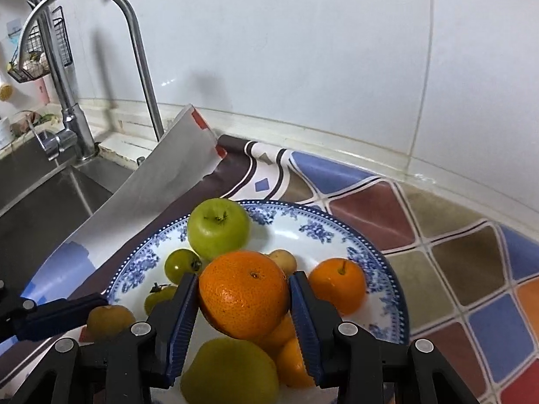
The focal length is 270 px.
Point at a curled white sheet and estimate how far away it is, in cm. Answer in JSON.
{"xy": [162, 186], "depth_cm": 26.0}
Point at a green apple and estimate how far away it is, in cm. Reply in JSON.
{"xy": [218, 228], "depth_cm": 18.6}
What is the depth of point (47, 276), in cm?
21.4
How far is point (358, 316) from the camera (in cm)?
15.9
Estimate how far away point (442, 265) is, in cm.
18.2
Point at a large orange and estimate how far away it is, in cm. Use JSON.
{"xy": [243, 292], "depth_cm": 10.4}
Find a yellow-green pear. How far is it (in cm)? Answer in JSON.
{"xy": [229, 383], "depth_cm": 10.4}
